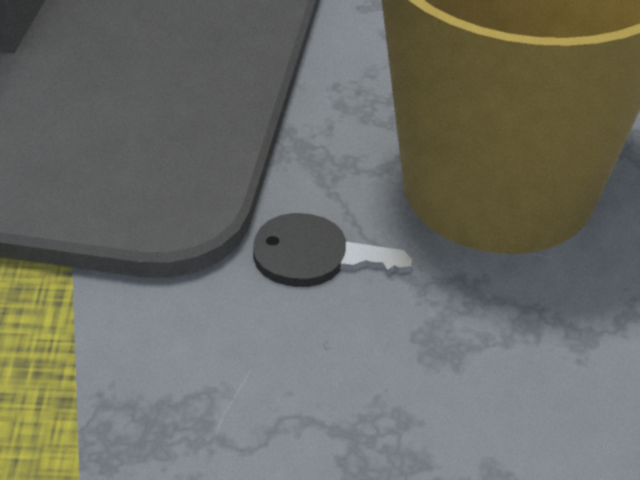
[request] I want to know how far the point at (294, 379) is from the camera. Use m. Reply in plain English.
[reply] Estimated at 0.339 m.
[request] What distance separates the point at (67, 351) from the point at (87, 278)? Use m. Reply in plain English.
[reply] Roughly 0.027 m.
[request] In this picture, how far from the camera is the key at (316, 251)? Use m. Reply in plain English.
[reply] I'd estimate 0.368 m.
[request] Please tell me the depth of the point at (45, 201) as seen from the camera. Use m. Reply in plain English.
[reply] Its depth is about 0.371 m.
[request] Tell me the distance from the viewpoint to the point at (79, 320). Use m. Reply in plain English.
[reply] Approximately 0.352 m.
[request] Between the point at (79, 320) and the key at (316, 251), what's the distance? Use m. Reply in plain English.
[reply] Somewhere around 0.069 m.
